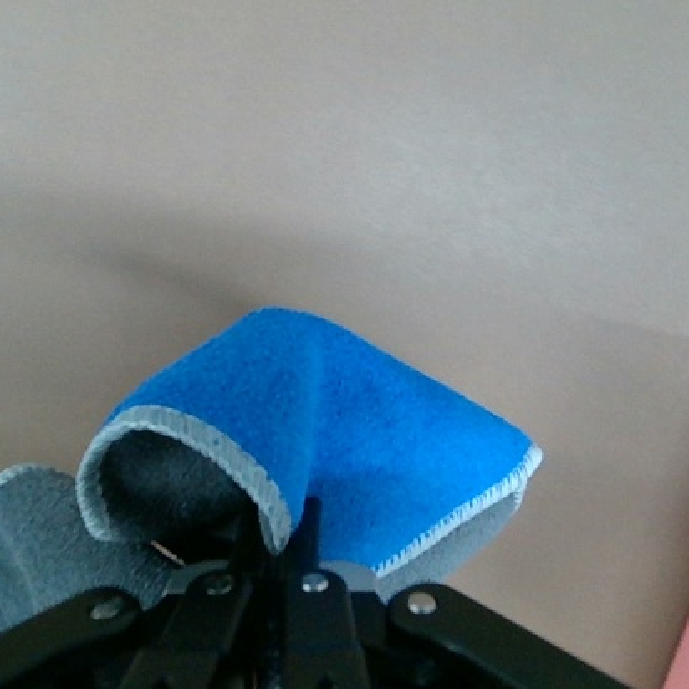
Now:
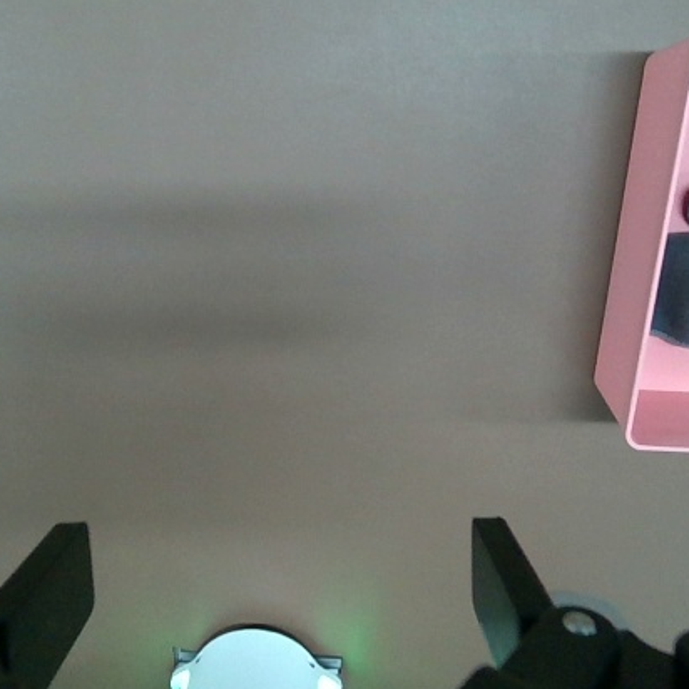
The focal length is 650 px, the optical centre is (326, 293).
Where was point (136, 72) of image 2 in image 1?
[124, 225]
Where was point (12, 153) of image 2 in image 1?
out of view
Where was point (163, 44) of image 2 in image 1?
[169, 198]
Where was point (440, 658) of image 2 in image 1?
out of view
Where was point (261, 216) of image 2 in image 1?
hidden
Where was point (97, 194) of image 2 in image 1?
[31, 365]
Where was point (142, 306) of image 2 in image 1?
hidden
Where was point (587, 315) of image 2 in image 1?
[643, 669]
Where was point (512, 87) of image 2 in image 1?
[609, 362]
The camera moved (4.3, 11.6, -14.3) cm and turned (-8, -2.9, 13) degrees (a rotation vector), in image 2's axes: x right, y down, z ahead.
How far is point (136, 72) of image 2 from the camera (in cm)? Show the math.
Same point in image 1: (124, 225)
Lens distortion: small
Without the rotation = (124, 225) rotated by (8, 2.9, -13) degrees = (135, 178)
Shift in y = 178 − 72 = 106 px
Pixels from centre = 178 − 293 = -115 px
Depth = (focal length × move down − pixels from centre × move ahead) / shift = (650 × 11.6 − (-115) × (-14.3)) / 106 = (7540 − 1644.5) / 106 = 5895.5 / 106 = 55.6 cm
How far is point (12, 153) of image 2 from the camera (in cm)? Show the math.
Same point in image 1: out of view, so can't triangulate
Depth by eye ≈ 57.2 cm
